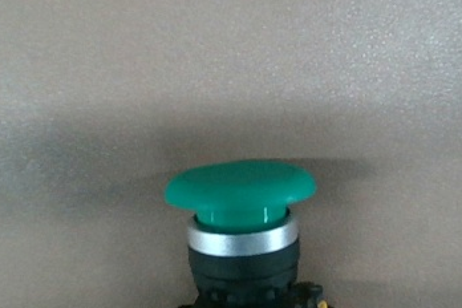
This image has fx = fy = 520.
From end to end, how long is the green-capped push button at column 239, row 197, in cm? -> 3.6
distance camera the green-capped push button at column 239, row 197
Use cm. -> 12.5
